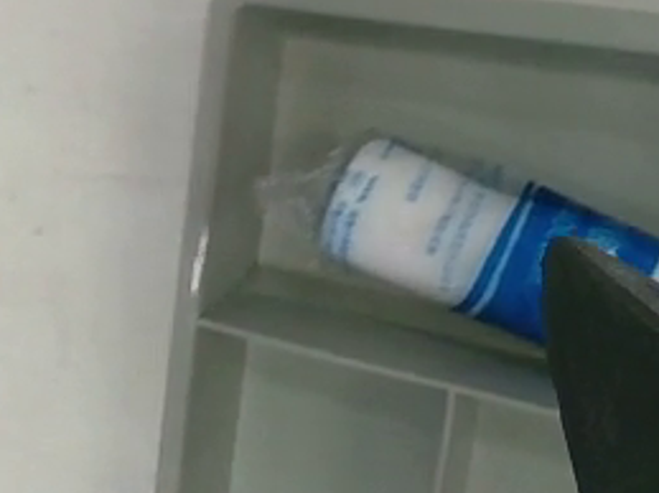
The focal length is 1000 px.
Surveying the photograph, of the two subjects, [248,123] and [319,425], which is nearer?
[248,123]

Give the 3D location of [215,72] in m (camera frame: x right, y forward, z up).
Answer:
(-0.028, 0.237, 0.042)

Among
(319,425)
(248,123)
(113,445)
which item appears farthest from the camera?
(113,445)

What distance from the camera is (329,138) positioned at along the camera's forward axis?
0.864ft

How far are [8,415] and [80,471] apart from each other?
1.18 inches

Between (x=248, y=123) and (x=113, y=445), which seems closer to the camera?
(x=248, y=123)

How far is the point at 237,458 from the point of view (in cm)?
29.0

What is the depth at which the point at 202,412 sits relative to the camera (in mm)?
264

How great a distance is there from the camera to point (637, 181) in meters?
0.24

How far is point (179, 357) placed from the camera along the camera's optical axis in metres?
0.25

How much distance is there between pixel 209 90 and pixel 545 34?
0.08 meters

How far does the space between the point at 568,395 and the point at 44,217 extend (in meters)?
0.20

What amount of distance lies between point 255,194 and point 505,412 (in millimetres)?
84

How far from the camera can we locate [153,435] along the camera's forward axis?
0.30 m

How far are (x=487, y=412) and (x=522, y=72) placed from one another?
0.286 feet

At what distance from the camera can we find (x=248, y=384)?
11.21 inches

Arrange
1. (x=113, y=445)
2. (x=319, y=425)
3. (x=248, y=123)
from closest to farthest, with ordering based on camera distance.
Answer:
1. (x=248, y=123)
2. (x=319, y=425)
3. (x=113, y=445)

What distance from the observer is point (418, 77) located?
9.93 inches

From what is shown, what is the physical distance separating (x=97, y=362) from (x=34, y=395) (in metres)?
0.03

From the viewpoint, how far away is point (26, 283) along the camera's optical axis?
30.6cm

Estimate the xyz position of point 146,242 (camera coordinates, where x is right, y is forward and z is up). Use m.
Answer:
(-0.054, 0.289, 0.001)

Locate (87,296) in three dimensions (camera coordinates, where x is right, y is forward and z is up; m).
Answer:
(-0.073, 0.298, -0.015)
